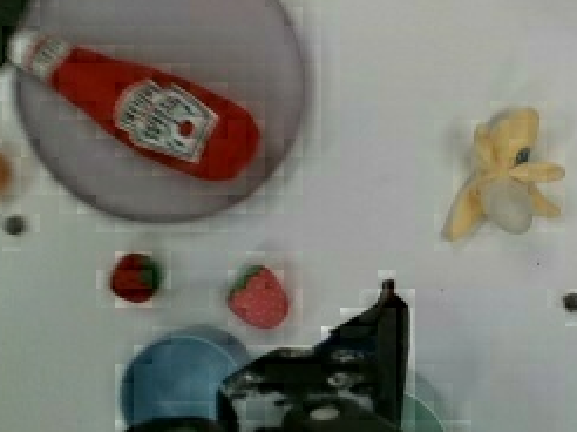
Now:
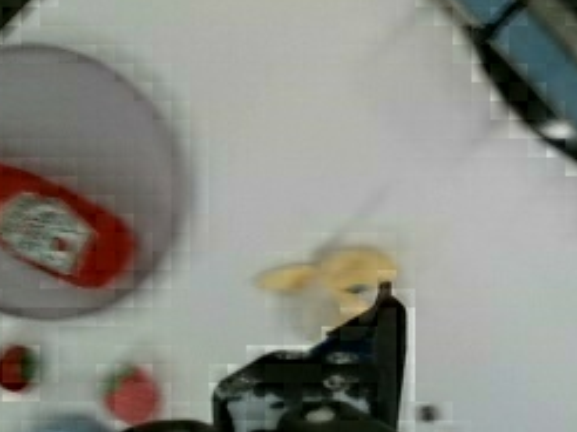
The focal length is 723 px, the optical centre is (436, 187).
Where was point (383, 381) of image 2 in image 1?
on the gripper
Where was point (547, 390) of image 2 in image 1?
out of view
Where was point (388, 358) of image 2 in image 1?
on the gripper
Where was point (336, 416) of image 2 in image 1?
on the gripper
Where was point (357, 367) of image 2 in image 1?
on the gripper
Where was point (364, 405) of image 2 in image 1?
on the gripper
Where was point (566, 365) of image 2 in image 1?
out of view
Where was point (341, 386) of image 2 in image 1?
on the gripper
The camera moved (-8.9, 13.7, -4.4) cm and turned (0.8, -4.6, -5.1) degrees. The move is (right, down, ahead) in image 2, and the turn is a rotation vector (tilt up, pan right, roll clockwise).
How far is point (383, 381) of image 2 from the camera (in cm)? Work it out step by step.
Match in image 1: it moves with the camera, so can't triangulate
Depth by eye ≈ 11.5 cm
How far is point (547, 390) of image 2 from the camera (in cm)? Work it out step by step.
Match in image 1: out of view, so can't triangulate
Depth by eye ≈ 66.9 cm
